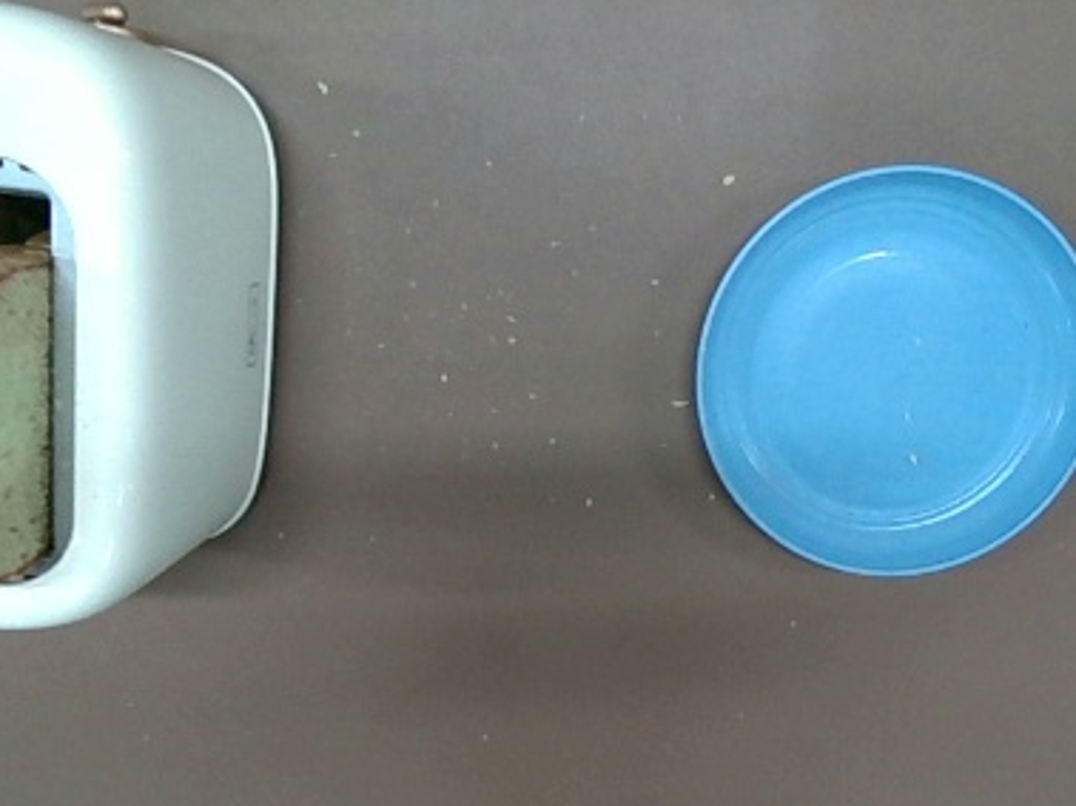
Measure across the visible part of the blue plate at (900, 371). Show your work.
True size ≈ 19.9 cm
Edge pixels: (899, 166), (899, 576)
Size in the image = 576 - 166 = 410 px
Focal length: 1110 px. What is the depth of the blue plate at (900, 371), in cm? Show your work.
Distance = focal length × true size / size in the image = 1110 × 19.9 / 410 = 53.9 cm
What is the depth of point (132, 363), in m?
0.39
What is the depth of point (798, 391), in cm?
54.7
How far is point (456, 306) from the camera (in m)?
0.54
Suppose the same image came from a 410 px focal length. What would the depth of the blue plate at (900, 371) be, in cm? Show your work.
Distance = focal length × true size / size in the image = 410 × 19.9 / 410 = 19.9 cm
